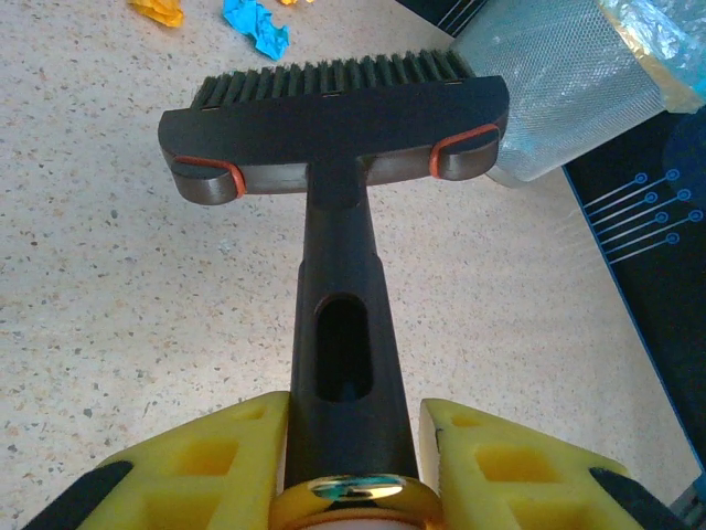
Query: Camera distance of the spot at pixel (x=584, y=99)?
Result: Maybe 44.9 cm.
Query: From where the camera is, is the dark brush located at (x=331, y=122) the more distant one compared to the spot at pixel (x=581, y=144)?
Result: no
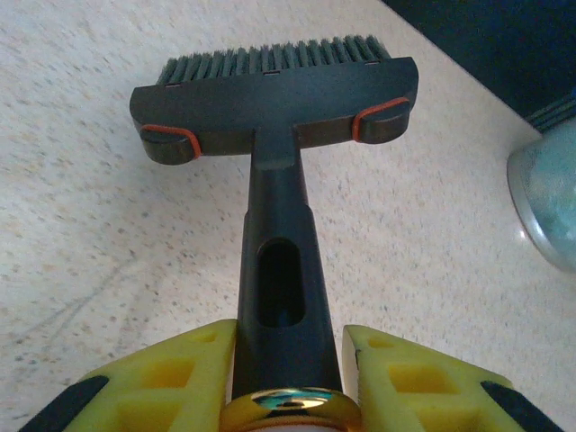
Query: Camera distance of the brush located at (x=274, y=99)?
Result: Maybe 15.2 cm.
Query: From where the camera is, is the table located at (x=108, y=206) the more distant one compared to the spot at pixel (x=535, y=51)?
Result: no
